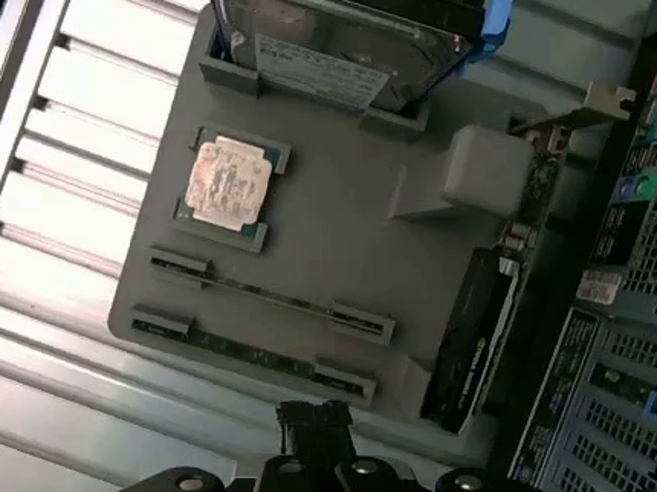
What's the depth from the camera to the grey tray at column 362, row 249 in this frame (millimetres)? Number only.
360
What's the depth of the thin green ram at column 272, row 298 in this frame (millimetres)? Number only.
344
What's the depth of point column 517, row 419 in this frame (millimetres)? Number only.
366
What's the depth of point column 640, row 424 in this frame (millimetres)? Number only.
301
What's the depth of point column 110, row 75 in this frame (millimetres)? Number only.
352
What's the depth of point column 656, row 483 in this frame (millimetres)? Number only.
252
